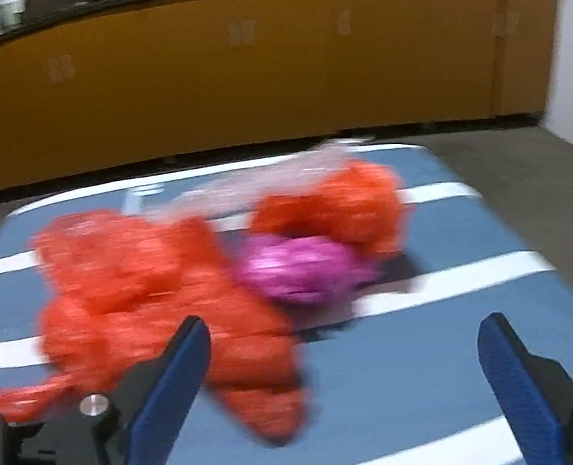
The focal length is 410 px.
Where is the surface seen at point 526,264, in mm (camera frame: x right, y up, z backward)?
(190, -27, -288)

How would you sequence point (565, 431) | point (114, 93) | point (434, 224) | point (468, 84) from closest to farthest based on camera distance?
point (565, 431), point (434, 224), point (114, 93), point (468, 84)

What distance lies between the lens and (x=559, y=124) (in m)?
1.72

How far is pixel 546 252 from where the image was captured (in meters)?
1.03

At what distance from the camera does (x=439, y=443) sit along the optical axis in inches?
7.16

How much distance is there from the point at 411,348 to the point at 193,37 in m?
1.52

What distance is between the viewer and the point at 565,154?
155.6cm

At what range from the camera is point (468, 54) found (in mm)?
1590

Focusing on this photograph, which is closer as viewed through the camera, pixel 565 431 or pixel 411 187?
pixel 565 431

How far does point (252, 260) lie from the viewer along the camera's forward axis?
246mm

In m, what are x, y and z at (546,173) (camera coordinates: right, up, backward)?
(1.056, 0.240, -1.431)

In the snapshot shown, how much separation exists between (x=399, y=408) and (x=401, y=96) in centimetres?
168.0

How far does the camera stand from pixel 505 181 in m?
1.40

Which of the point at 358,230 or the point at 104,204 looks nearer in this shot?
the point at 358,230

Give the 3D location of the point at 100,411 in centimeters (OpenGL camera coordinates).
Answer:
(-3.8, -3.5, -7.1)

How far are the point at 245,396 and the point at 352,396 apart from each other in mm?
63

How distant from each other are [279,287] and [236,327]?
40 mm

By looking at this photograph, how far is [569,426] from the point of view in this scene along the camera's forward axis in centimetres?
5.9

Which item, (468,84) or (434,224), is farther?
(468,84)

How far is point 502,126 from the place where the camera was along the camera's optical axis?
1.86m

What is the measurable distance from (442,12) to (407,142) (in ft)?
2.01

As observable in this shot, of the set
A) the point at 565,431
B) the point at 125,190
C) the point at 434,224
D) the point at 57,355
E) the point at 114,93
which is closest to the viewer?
the point at 565,431

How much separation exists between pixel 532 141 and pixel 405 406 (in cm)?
192.9
